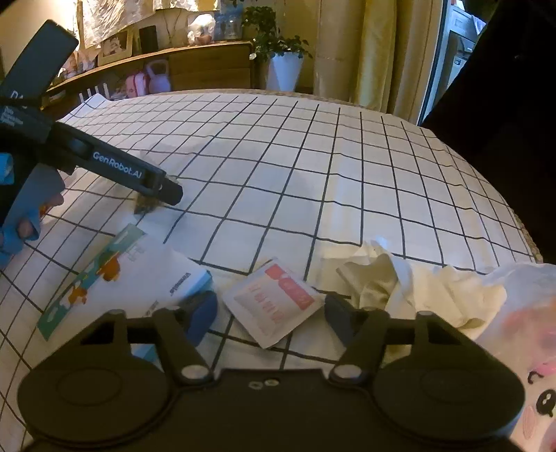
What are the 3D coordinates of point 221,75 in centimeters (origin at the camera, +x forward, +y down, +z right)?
(133.4, -98.2, -31.4)

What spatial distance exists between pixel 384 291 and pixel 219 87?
162.2 cm

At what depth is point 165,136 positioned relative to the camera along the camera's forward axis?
326 mm

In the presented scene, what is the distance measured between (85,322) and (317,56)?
1682 mm

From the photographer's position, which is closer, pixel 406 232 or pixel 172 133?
pixel 406 232

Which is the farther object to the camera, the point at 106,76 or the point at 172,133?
the point at 106,76

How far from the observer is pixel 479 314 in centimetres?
10.6

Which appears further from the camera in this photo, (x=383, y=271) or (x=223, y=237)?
(x=223, y=237)

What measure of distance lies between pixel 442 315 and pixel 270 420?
0.125 metres

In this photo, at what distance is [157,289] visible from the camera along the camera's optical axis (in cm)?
14.5

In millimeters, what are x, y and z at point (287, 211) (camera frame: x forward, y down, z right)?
(223, -23, 12)

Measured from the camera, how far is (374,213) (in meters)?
0.224

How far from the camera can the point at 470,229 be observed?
0.214 m

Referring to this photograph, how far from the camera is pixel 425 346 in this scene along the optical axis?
61 millimetres

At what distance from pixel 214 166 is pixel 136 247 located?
139mm

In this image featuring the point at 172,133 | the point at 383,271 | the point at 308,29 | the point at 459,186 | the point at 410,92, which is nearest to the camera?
the point at 383,271

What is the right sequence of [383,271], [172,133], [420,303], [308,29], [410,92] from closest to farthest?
[420,303] < [383,271] < [172,133] < [410,92] < [308,29]

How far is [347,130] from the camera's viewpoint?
34.2 cm

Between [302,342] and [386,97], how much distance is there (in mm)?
1479

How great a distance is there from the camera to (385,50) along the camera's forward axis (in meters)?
0.996

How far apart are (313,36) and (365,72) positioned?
1.596 ft

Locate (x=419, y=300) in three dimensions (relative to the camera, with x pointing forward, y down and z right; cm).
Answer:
(13.5, 3.8, 8.8)

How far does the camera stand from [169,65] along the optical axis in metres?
1.244
